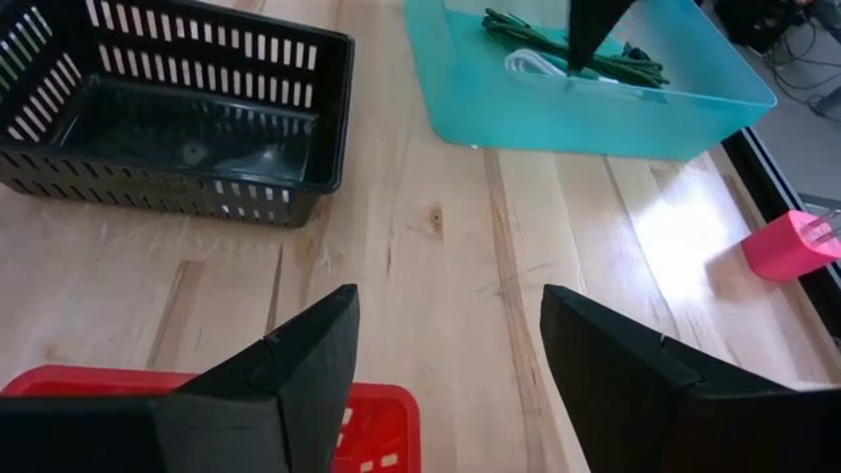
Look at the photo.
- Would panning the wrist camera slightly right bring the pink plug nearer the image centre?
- Yes.
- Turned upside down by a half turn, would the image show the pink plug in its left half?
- Yes.
